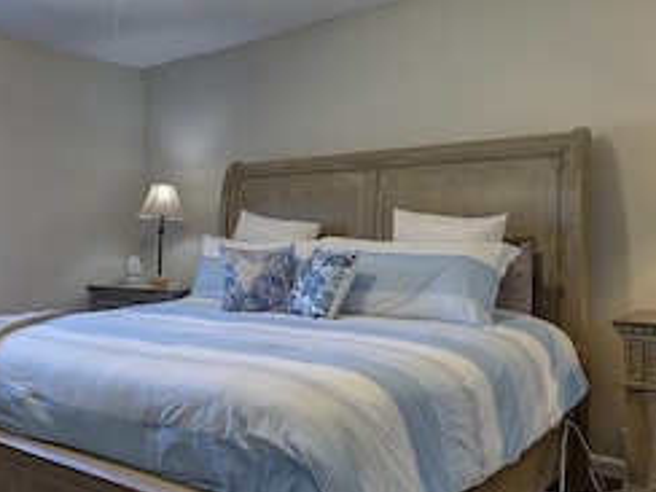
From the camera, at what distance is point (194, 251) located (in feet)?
16.5

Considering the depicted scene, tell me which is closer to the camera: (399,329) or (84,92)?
(399,329)

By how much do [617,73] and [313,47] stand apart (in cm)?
167

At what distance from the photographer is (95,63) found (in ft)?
15.9

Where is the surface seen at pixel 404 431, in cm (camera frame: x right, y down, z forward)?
(18, 49, 198)

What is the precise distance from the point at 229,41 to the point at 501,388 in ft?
9.93

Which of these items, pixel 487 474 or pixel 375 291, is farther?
pixel 375 291

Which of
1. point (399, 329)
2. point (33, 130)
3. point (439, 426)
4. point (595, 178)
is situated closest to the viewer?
point (439, 426)

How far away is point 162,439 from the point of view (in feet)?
6.29

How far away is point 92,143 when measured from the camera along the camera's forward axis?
4.84 metres

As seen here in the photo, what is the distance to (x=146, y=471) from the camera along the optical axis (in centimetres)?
196

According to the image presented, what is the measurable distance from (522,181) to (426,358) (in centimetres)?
163

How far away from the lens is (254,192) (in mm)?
4496

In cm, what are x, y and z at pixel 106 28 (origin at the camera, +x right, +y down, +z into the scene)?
(-136, -133, 415)

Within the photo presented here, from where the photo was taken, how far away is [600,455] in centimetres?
358

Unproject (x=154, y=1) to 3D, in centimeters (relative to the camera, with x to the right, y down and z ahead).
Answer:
(-95, -133, 374)

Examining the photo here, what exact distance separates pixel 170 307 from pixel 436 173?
156cm

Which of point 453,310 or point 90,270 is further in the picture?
point 90,270

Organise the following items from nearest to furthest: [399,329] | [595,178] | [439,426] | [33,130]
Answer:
[439,426] < [399,329] < [595,178] < [33,130]

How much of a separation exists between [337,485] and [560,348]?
1749 millimetres

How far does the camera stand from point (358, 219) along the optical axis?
4082 millimetres

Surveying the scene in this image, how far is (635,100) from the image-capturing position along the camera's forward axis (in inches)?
140

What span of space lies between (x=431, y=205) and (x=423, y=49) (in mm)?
863
